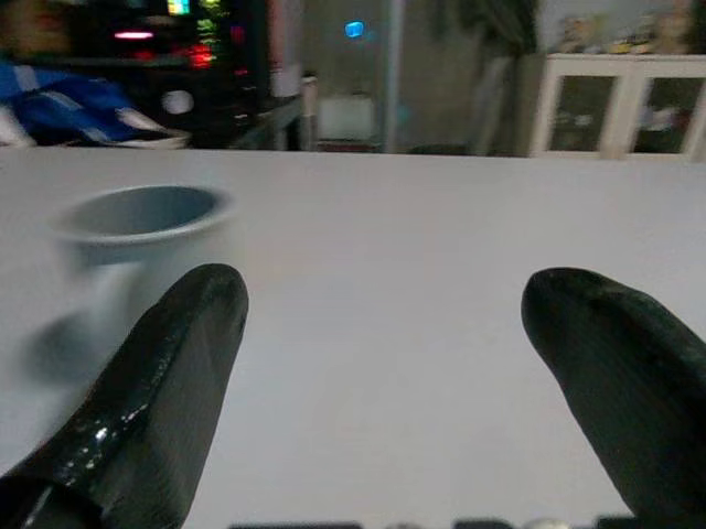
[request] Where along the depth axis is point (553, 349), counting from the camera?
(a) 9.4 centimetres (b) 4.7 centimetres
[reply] a
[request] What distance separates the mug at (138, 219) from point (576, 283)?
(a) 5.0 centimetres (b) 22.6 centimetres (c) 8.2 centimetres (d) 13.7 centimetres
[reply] b
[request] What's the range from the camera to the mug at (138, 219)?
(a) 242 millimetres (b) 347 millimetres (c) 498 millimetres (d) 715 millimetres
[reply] a
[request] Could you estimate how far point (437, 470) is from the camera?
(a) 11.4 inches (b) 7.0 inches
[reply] b
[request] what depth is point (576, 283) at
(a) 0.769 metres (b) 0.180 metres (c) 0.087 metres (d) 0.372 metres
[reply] c
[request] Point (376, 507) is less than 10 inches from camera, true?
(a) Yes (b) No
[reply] a
